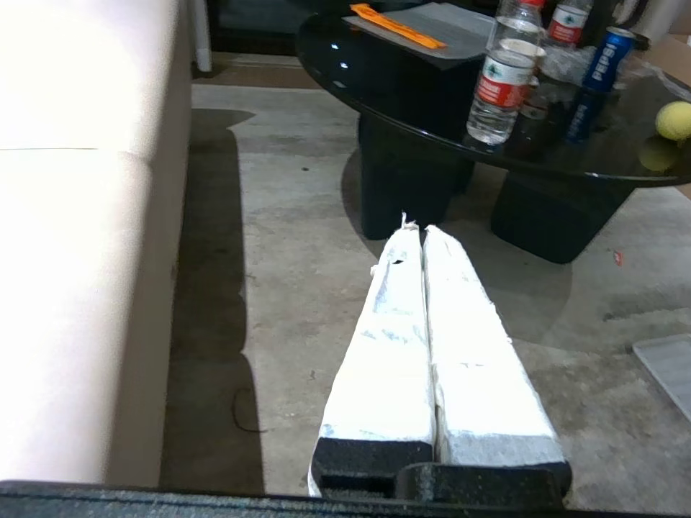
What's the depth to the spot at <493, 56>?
63.5 cm from the camera.
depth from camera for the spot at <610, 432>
The camera is 83.6 cm from the spot at <610, 432>.
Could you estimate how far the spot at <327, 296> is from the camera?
Around 103.1 cm.
